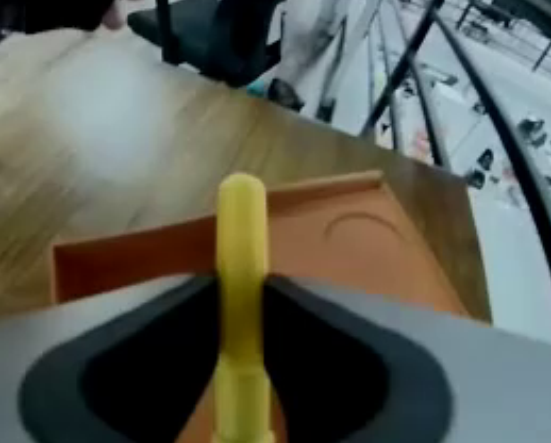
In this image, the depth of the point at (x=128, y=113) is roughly 32 cm.
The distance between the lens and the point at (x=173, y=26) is 92 cm.
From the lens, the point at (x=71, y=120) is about 29 cm away.
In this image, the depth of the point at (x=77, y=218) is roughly 25 cm.
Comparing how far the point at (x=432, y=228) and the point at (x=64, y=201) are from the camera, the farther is the point at (x=432, y=228).
